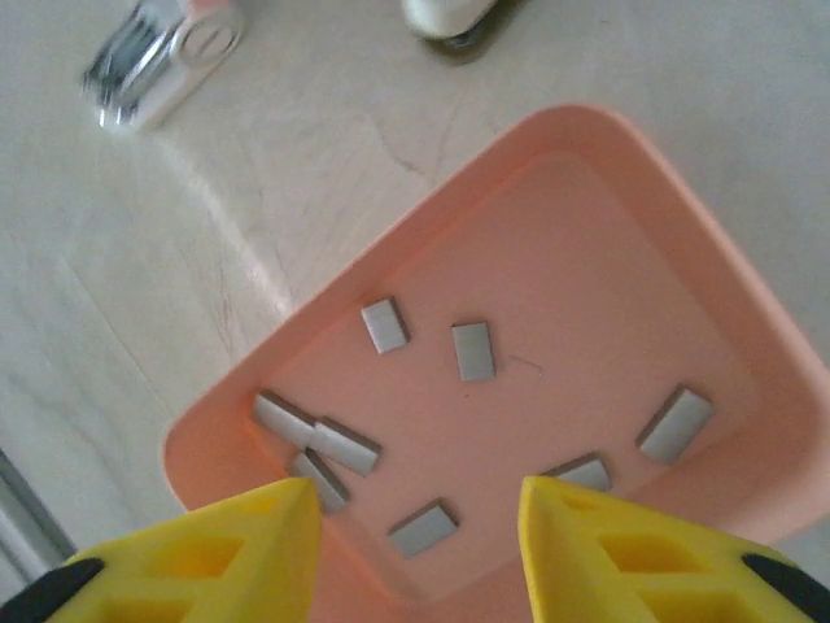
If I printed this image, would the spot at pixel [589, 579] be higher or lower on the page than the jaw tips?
In the image, the spot at pixel [589, 579] appears lower than the jaw tips.
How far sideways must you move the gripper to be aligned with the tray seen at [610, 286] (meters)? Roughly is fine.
Close to 0.07 m to the right.
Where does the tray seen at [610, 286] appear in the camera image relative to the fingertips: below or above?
The tray seen at [610, 286] appears above the fingertips in the camera image.
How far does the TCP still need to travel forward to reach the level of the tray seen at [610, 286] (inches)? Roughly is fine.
It's 4 in.
